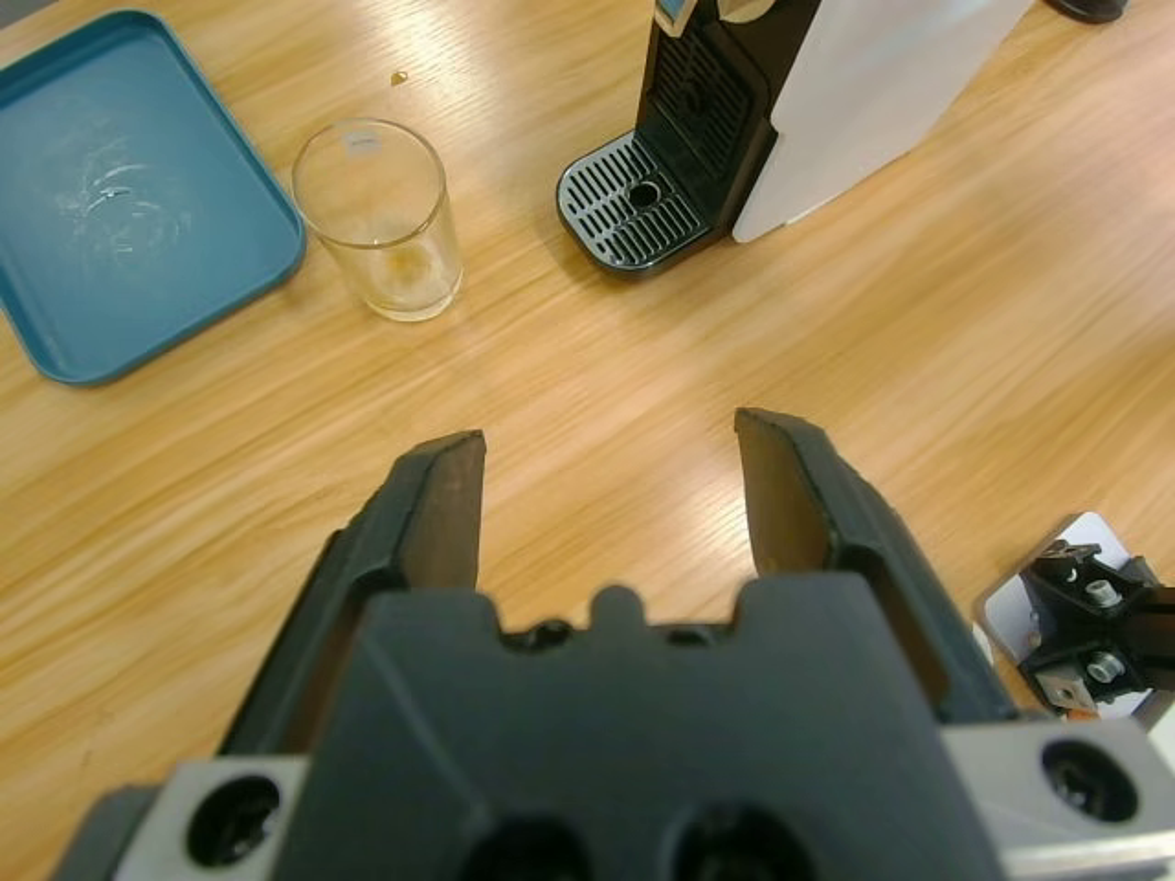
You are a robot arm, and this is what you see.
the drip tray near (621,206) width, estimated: 7.2 centimetres
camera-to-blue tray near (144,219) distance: 33.0 centimetres
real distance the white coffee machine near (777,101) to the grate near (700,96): 5.5 centimetres
